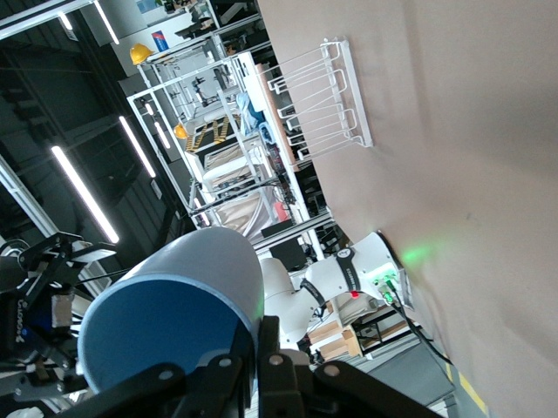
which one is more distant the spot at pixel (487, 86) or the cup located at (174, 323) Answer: the spot at pixel (487, 86)
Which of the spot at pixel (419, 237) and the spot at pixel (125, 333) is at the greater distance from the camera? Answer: the spot at pixel (419, 237)
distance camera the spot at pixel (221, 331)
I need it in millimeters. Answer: 207 mm
